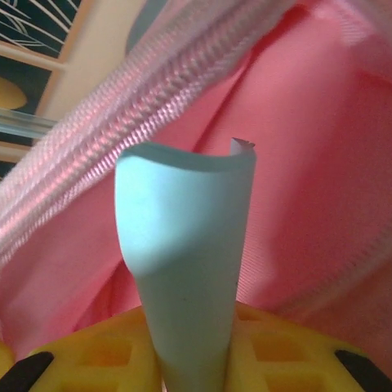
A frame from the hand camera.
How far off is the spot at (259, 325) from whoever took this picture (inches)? 3.0 in
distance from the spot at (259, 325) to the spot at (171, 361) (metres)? 0.022 m
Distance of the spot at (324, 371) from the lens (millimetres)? 61 mm
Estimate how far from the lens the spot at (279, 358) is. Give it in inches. 2.9 in
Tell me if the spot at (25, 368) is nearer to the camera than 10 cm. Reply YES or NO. YES
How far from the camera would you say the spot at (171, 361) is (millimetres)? 69 mm
